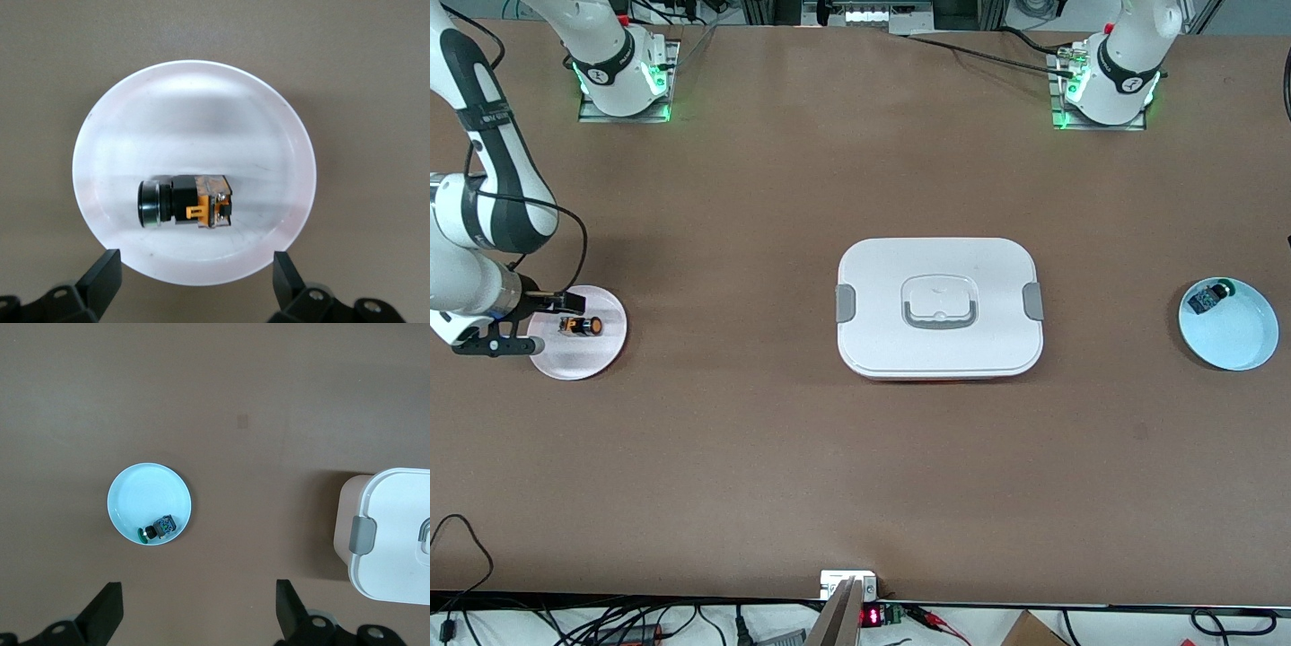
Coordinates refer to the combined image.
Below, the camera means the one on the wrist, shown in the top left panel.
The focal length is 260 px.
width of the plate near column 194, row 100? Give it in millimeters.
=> 182 mm wide.
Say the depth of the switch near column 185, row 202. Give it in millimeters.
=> 187 mm, roughly.
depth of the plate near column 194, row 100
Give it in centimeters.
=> I'd estimate 19.6 cm.
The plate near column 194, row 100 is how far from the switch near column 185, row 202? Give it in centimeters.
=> approx 7.6 cm
